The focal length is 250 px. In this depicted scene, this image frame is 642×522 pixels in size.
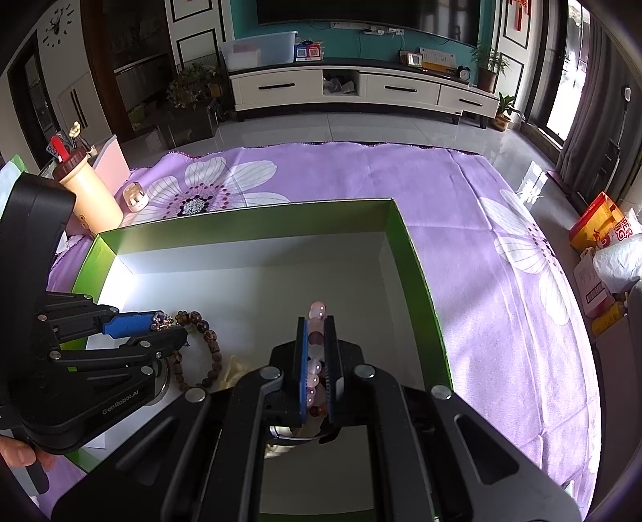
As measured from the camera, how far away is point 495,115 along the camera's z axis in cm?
147.3

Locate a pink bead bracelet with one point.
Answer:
[316, 357]

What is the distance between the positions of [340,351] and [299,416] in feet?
0.106

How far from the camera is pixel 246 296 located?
21.2cm

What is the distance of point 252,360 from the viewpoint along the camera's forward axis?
178 mm

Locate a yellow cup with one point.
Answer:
(94, 197)

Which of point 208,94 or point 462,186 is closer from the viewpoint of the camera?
point 462,186

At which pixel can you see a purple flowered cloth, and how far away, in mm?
(501, 249), 236 mm

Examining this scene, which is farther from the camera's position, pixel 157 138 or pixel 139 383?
pixel 157 138

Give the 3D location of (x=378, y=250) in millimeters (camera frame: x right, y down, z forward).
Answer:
(56, -10, 220)

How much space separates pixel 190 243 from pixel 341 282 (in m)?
0.138

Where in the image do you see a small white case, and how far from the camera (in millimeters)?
(134, 198), 299 millimeters

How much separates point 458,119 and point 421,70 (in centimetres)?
49.8

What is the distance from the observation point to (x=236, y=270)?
0.228 meters

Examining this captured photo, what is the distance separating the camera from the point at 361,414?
2.49 inches

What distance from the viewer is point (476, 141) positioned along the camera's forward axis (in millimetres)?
1382

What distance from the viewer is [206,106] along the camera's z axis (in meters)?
1.234

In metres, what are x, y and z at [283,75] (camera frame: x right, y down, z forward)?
(-0.216, -1.189, 1.240)

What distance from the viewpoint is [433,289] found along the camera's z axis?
21.1 centimetres

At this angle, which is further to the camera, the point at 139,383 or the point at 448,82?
the point at 448,82

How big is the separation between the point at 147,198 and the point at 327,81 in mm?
1567
